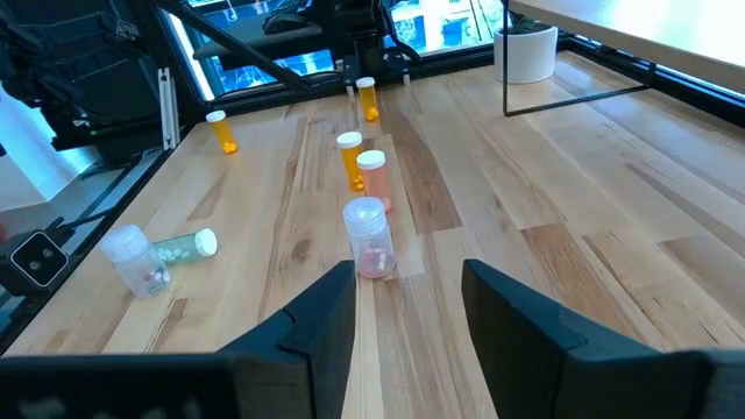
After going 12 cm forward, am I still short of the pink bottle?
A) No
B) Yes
B)
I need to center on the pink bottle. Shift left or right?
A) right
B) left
B)
